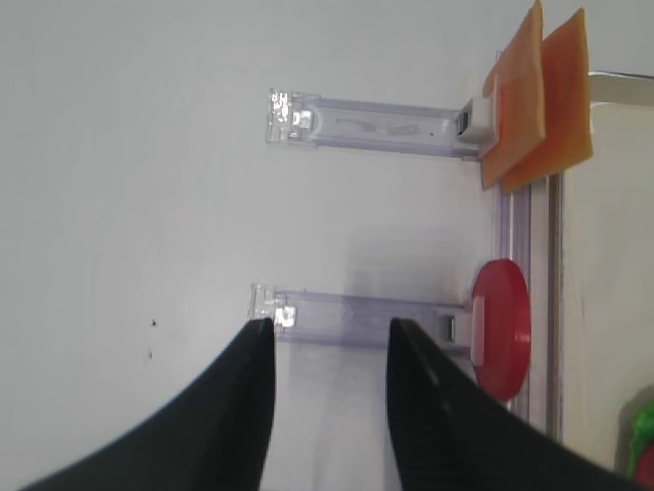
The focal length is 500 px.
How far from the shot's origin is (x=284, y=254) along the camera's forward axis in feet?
1.131

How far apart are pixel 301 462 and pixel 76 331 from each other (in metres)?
0.170

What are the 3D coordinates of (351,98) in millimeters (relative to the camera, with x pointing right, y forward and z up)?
(17, 366, 91)

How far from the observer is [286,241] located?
0.346 metres

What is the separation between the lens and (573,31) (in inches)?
11.11

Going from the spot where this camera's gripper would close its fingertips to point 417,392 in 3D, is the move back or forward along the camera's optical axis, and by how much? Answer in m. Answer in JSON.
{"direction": "back", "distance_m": 0.031}

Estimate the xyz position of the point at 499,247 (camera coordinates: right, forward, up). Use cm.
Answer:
(11.9, 35.0, -1.7)

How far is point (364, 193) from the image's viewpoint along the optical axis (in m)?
0.354

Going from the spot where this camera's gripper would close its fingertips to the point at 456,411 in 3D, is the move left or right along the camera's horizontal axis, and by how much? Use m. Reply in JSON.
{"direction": "right", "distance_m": 0.019}

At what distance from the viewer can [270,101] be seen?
364 mm

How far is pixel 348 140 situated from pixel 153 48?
15.9 cm

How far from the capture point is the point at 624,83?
35.6 cm

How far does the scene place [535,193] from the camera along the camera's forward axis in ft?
1.170

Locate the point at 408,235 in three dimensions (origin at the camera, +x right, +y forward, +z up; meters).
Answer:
(0.056, 0.349, -0.009)

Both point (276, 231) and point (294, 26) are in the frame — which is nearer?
point (276, 231)

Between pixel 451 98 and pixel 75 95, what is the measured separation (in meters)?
0.271

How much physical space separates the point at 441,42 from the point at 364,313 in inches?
8.19

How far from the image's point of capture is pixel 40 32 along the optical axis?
371 mm

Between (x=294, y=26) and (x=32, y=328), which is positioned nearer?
(x=32, y=328)

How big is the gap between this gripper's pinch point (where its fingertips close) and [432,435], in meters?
0.044

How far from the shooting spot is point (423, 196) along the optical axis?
0.355 metres

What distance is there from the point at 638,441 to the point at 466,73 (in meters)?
0.268

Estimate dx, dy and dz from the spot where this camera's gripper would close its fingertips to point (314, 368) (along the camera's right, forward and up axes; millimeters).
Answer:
(-10, 211, -68)
